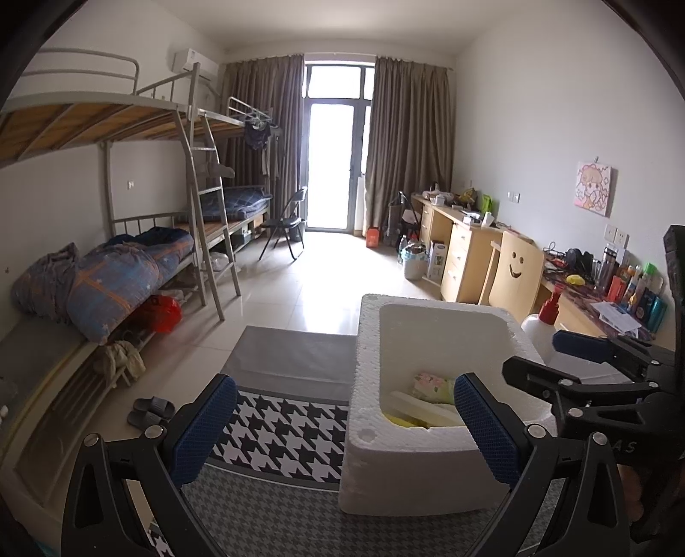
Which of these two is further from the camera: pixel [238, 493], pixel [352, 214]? From the camera's viewpoint, the farther of pixel [238, 493] and pixel [352, 214] is pixel [352, 214].
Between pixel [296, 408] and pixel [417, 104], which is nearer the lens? Between pixel [417, 104] and pixel [296, 408], the one more in the foreground is pixel [296, 408].
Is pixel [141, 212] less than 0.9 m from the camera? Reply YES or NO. NO
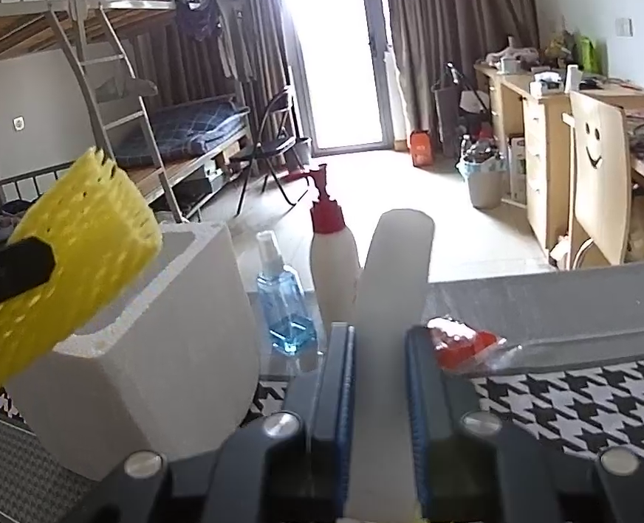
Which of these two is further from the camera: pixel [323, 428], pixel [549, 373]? From the camera's viewpoint, the farther of pixel [323, 428] and pixel [549, 373] is pixel [549, 373].
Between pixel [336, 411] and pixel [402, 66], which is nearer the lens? Between pixel [402, 66] and pixel [336, 411], the one more in the foreground is pixel [336, 411].
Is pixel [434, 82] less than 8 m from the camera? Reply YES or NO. YES
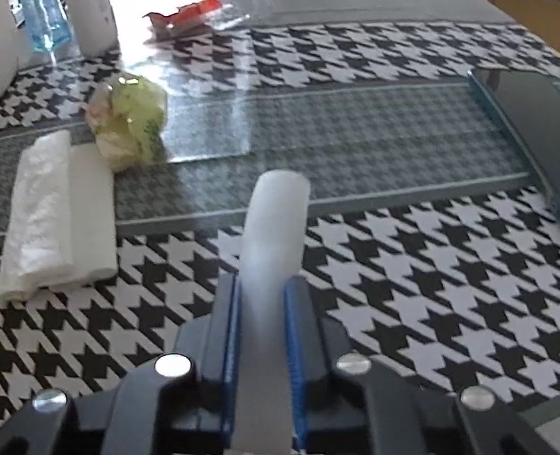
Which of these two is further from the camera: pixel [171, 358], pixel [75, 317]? From the camera's viewpoint, the farther of pixel [171, 358] and pixel [75, 317] is pixel [75, 317].
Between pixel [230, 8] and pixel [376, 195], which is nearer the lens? Between pixel [376, 195] and pixel [230, 8], the one more in the foreground is pixel [376, 195].
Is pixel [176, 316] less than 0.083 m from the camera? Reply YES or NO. NO
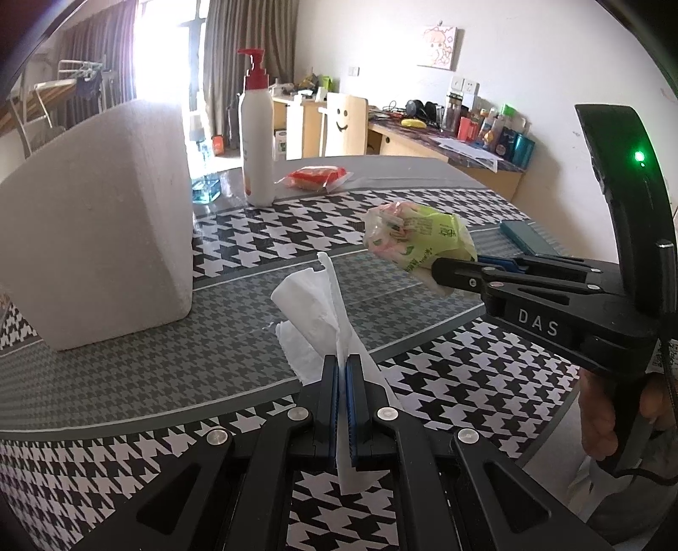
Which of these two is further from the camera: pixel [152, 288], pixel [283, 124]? From the camera's viewpoint, the farther of pixel [152, 288] and pixel [283, 124] is pixel [283, 124].
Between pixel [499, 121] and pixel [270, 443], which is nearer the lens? Between pixel [270, 443] and pixel [499, 121], the one more in the foreground is pixel [270, 443].
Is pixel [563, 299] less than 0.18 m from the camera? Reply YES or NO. YES
